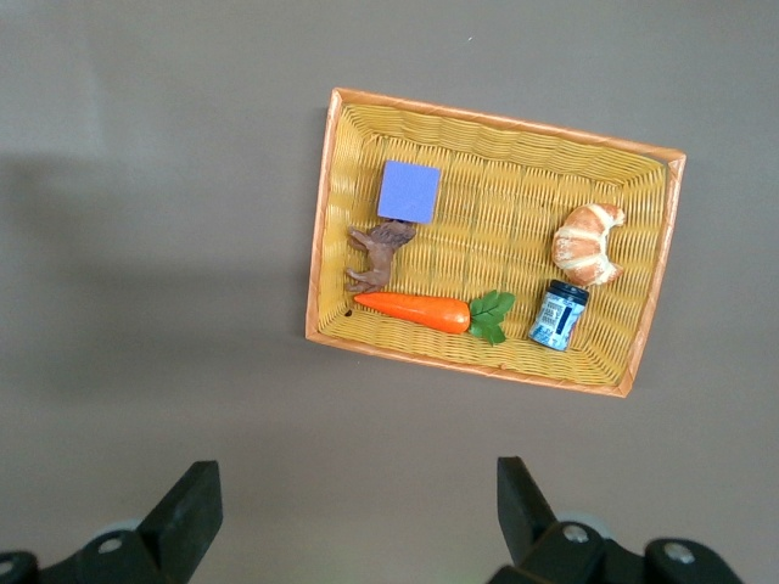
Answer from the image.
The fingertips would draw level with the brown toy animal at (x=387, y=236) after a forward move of 40.4 cm.
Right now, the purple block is 39.2 cm from the gripper tips.
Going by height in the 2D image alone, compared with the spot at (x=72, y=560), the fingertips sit higher.
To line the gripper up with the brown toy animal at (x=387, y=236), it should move 0.9 cm to the right and 8.1 cm up.
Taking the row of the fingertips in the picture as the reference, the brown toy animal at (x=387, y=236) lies above it.
